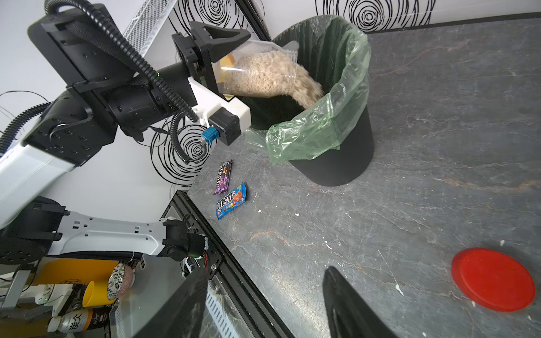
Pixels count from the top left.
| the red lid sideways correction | Right 11.2 inches. |
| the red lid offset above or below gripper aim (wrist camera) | Down 5.7 inches. |
